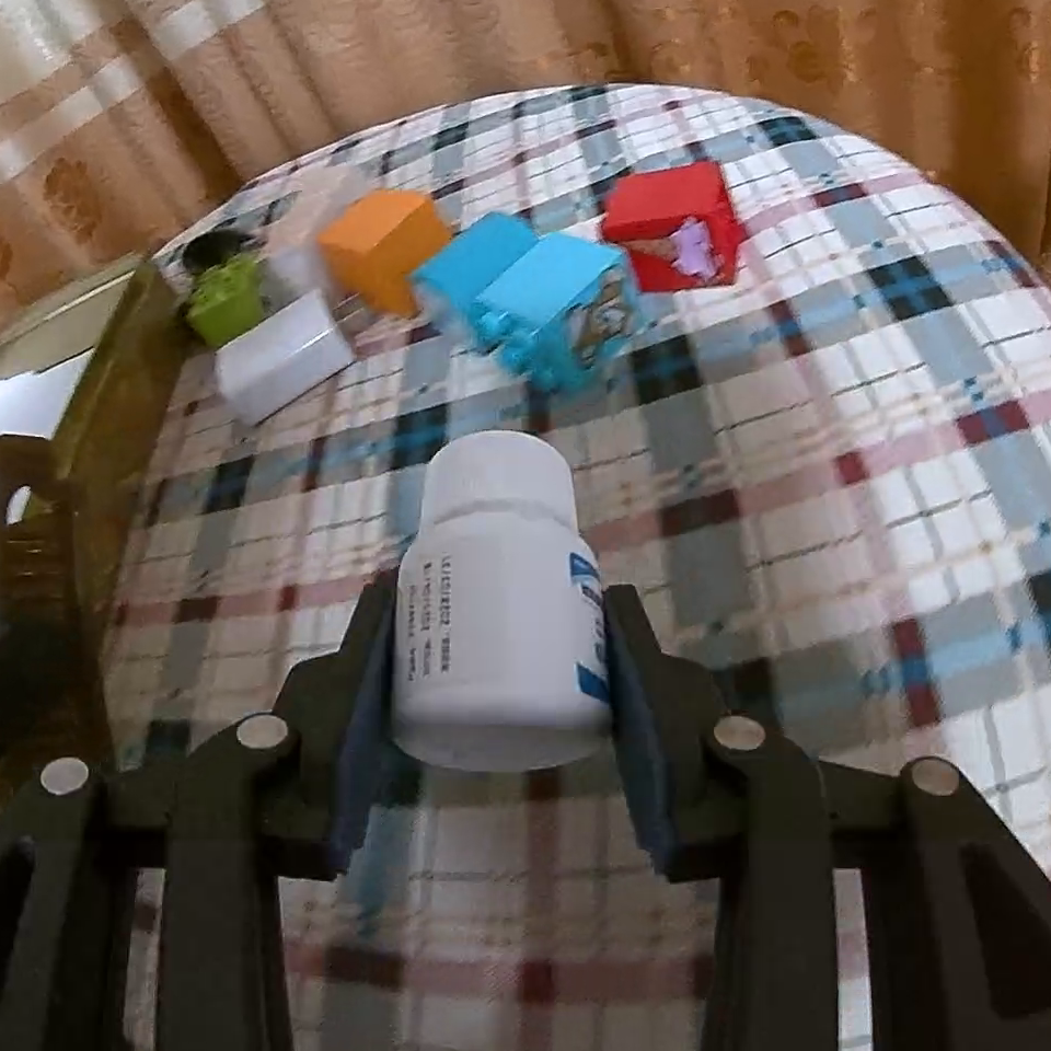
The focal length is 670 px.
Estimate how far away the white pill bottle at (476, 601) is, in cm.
10.6
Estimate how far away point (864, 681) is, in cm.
11.7
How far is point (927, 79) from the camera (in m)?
0.46
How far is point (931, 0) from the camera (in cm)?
40.6
